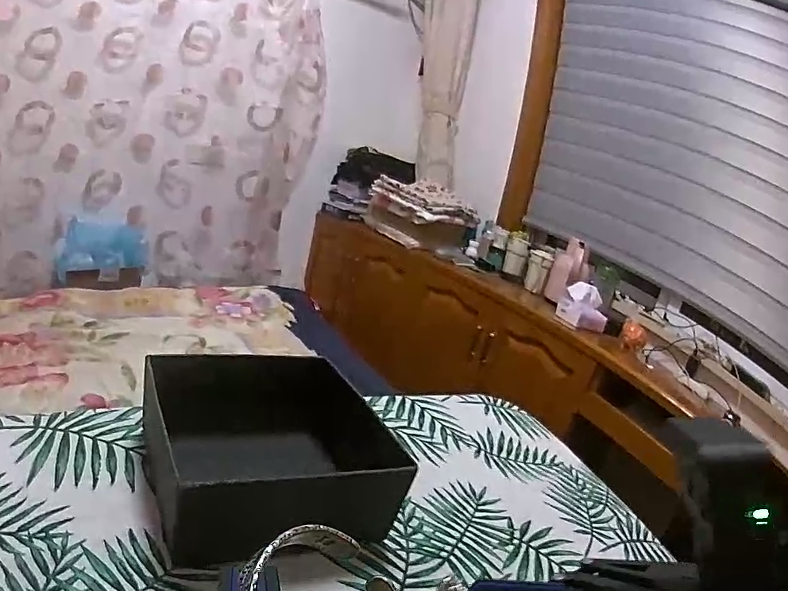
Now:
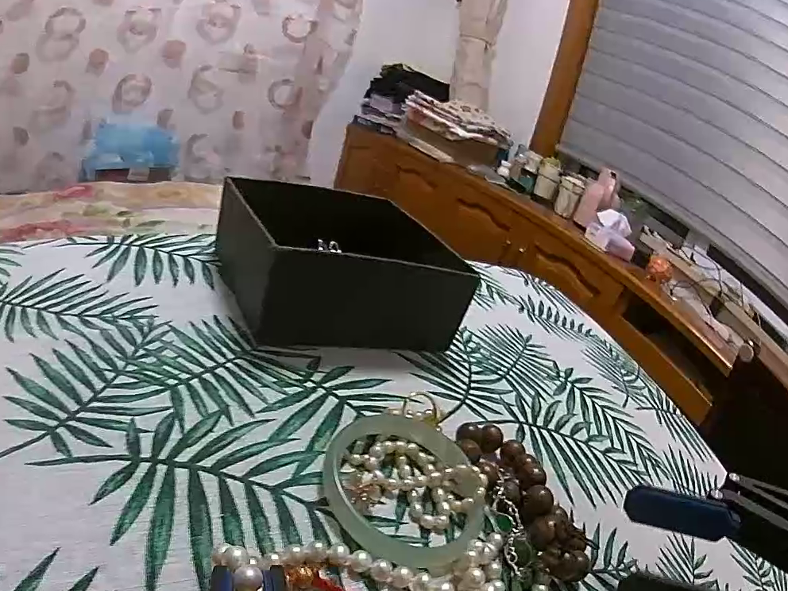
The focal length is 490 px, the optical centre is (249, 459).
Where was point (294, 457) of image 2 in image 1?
out of view
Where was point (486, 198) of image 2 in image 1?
[455, 282]
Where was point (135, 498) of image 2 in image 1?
out of view
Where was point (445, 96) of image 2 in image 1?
[411, 177]
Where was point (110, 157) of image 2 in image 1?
[80, 257]
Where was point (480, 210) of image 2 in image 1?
[449, 296]
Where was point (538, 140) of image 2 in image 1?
[505, 214]
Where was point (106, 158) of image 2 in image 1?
[77, 258]
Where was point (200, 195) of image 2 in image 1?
[167, 301]
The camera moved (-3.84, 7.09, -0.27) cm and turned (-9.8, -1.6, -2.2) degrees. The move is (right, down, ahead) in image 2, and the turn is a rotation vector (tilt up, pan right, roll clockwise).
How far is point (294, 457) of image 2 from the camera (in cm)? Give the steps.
In image 1: out of view, so can't triangulate
Estimated depth ~ 20.0 cm
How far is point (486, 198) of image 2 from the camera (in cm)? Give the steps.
In image 1: (455, 282)
Lens distortion: too large to triangulate
Estimated depth ~ 131.9 cm
